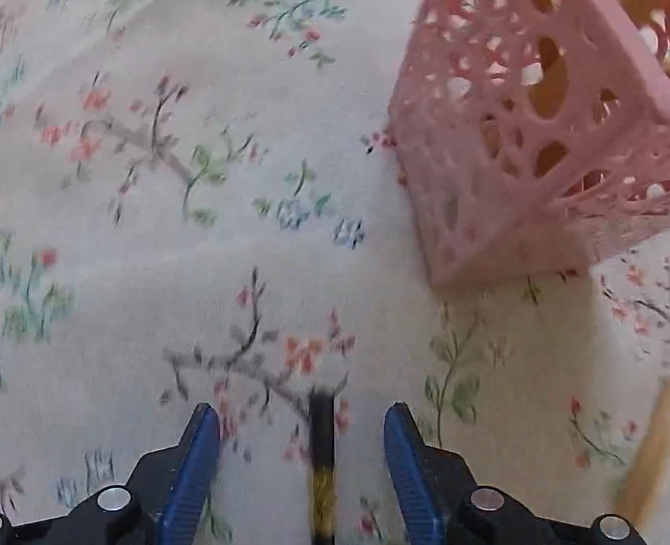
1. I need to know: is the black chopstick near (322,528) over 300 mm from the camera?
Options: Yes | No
No
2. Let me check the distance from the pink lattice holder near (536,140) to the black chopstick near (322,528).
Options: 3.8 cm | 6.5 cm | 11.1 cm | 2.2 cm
11.1 cm
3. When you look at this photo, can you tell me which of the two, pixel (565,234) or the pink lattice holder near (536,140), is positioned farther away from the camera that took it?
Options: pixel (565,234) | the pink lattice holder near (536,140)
pixel (565,234)
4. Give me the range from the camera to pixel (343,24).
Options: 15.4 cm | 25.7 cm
15.4 cm
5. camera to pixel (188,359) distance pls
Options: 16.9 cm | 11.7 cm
11.7 cm
